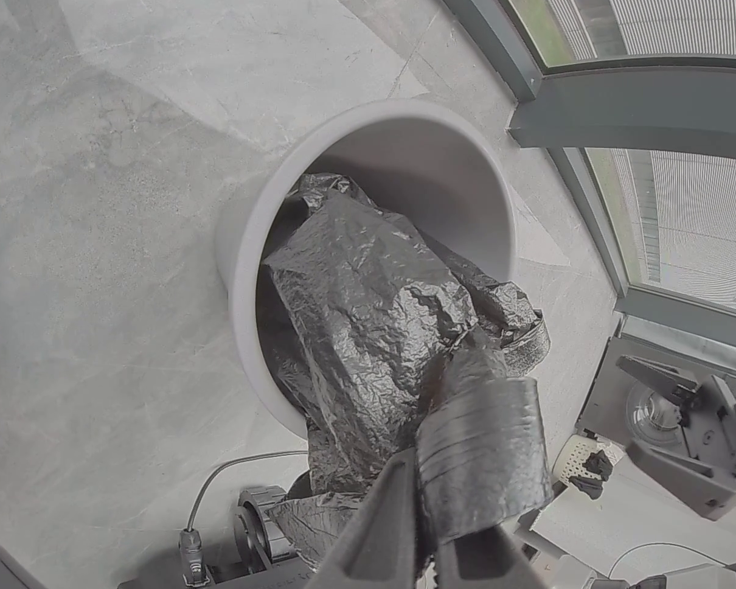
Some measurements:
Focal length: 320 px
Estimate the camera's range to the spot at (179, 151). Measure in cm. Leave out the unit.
28.7
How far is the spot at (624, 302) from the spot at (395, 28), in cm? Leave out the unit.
184.3
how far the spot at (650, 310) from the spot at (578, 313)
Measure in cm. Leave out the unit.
75.2
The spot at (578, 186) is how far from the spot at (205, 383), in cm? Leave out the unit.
94.3
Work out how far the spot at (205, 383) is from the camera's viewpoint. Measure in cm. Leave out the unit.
36.7
